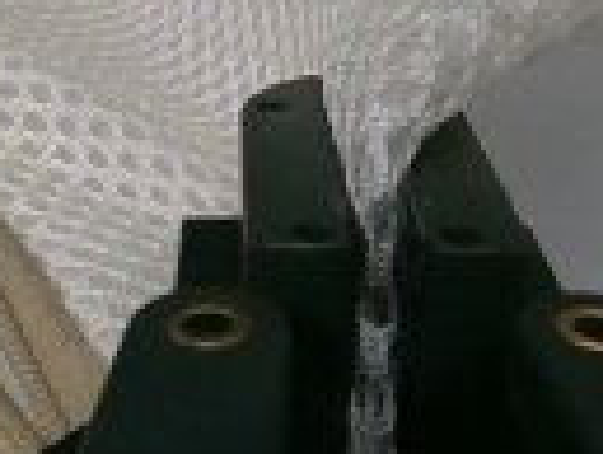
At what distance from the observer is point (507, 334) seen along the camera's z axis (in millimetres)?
81

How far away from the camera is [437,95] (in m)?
0.097

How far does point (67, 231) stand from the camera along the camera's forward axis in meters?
0.122

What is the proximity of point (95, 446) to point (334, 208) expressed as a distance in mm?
31

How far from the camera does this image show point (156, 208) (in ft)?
0.404

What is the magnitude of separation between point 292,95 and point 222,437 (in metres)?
0.049

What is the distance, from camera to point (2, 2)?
20.4cm

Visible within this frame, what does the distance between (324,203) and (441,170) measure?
12mm

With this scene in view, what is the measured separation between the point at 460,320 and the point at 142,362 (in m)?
0.026

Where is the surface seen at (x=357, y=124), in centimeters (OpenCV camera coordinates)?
(0.5, -1.0, 9.6)

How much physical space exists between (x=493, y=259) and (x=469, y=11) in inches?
1.29

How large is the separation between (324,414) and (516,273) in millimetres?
20

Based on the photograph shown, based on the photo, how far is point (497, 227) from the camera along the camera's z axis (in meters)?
0.082

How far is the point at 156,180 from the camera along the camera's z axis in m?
0.125

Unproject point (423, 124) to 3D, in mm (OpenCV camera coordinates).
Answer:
(11, -10, 96)

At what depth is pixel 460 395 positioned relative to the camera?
83 mm

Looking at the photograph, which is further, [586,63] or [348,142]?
[586,63]

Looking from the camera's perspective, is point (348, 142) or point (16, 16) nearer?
point (348, 142)

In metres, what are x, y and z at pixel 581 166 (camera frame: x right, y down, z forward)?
(0.052, -0.012, 0.192)

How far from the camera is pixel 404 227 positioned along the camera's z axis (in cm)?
8.8
